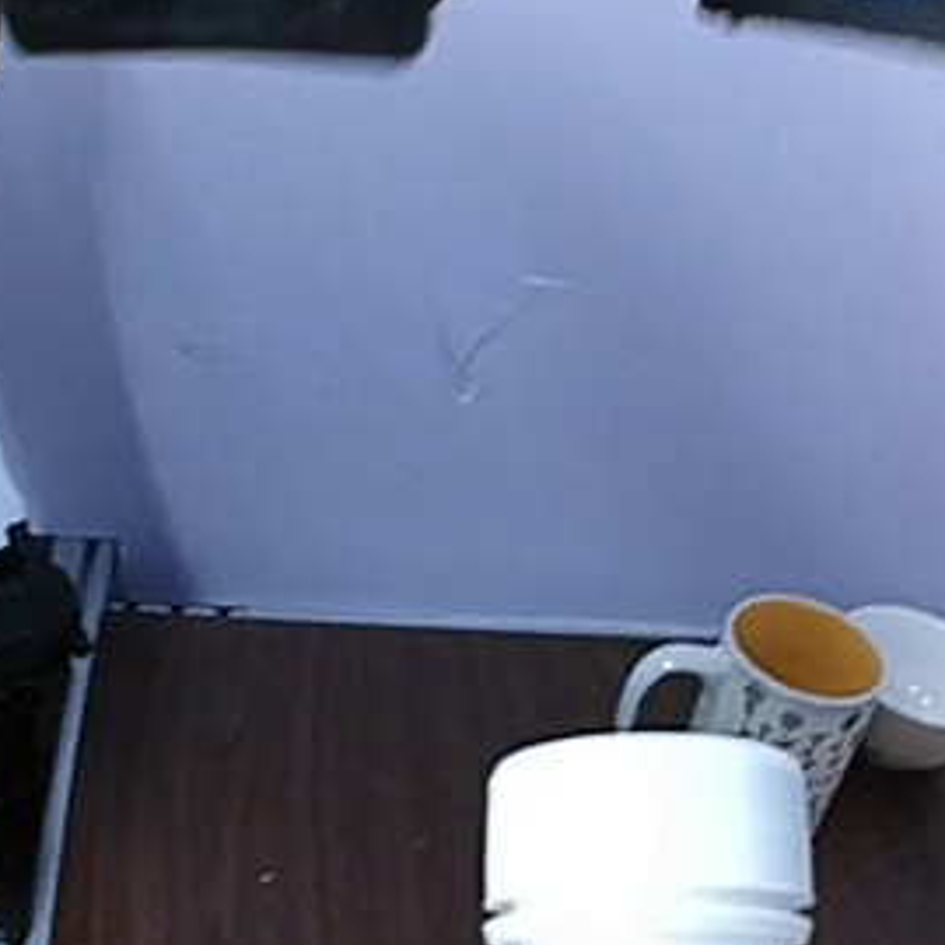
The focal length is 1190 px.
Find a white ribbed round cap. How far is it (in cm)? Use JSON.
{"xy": [614, 817], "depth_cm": 8.1}
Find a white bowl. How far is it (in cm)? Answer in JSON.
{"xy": [943, 698], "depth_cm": 72.3}
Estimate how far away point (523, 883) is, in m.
0.083
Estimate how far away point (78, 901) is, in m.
0.496
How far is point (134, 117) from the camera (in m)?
0.578
